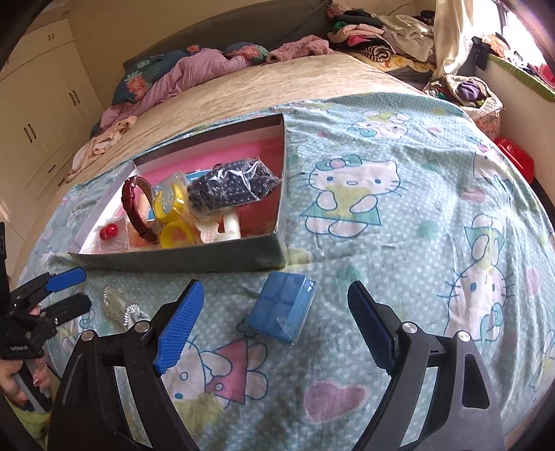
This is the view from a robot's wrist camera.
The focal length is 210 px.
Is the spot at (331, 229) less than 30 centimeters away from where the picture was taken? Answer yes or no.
Yes
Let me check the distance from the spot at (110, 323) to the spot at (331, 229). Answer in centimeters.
24.7 centimeters
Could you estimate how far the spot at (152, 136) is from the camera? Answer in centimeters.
53.5 centimeters
